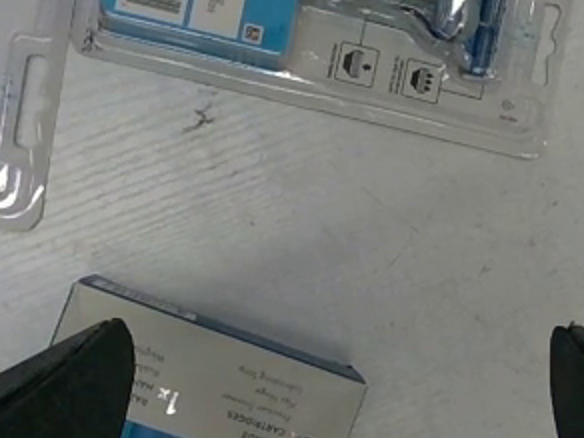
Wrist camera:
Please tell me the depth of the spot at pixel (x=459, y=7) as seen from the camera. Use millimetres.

323

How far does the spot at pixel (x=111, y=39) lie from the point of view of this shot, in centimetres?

31.2

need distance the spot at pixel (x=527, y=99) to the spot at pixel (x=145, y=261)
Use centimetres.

17.2

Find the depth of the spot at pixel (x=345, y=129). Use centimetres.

32.3

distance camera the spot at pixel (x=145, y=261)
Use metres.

0.314

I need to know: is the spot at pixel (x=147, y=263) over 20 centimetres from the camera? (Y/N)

Y.

